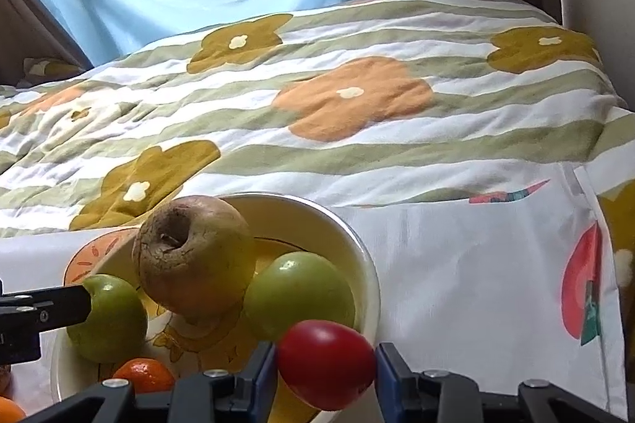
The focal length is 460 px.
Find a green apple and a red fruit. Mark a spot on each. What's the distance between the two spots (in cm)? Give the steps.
Green apple: pixel (301, 294), depth ≈ 21.8 cm
Red fruit: pixel (326, 362), depth ≈ 13.1 cm
Gap across the image ≈ 1.5 cm
Depth gap = 21.8 - 13.1 = 8.7 cm
Distance = sqrt(gap across the image^2 + depth gap^2) = sqrt(1.5^2 + 8.7^2) = 8.8 cm
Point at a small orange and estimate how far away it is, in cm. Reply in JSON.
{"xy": [143, 375], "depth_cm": 22.1}
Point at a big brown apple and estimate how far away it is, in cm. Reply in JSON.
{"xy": [193, 257], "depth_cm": 23.9}
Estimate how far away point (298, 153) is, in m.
0.714
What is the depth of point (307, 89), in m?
0.846
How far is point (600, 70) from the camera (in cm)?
68.0
